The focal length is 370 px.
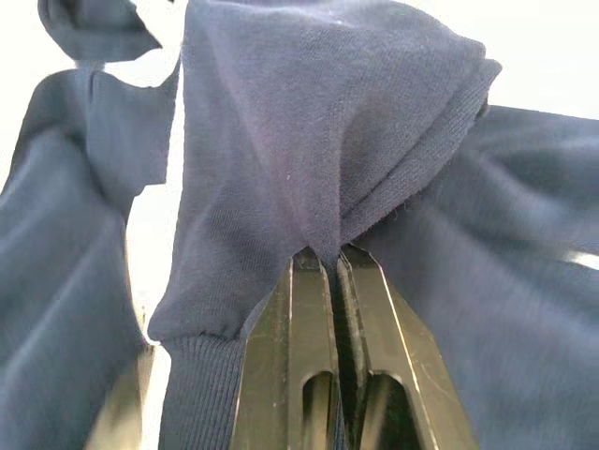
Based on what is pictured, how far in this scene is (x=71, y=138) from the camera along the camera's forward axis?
0.168 metres

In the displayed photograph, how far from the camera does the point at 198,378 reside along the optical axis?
8.8 centimetres

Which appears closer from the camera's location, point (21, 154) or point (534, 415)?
point (534, 415)

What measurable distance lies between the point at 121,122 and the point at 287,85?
0.347 feet

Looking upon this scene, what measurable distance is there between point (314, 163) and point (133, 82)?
0.429 feet

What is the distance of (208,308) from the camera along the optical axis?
0.099 metres

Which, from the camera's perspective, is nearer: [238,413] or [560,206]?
[238,413]

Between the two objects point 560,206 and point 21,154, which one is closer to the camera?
point 560,206

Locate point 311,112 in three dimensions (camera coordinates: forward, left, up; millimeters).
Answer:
(87, -4, 26)

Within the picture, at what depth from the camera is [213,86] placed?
0.121 metres

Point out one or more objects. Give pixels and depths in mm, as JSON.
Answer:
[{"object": "fabric", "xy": [318, 159], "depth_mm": 84}]

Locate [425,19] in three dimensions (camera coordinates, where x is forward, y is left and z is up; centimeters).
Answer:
(10.0, -3.5, 5.6)

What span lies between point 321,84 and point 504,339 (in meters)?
0.080

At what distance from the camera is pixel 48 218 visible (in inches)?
5.40

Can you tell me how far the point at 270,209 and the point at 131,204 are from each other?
72 millimetres

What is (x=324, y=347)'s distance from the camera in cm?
6.1

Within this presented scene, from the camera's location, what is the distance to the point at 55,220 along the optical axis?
0.138 metres

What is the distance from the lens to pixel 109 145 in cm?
16.2
